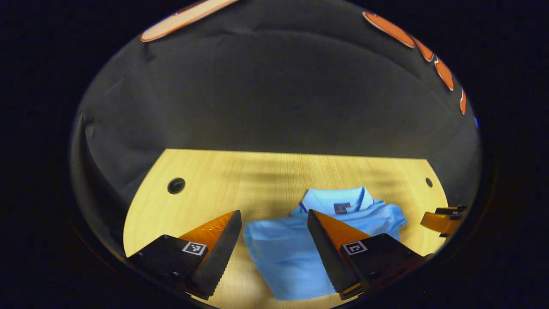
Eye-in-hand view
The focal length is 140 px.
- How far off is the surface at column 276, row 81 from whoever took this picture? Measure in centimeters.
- Its depth is about 19.0 cm.
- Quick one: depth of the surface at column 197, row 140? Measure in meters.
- About 0.303 m from the camera.
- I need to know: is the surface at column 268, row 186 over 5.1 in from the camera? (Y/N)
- Y
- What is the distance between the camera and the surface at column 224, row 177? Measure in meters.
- Somewhere near 0.301 m.
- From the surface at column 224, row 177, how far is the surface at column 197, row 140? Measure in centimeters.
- About 12.7 cm apart.
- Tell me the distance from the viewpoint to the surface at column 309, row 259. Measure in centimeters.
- The camera is 15.8 cm from the surface at column 309, row 259.
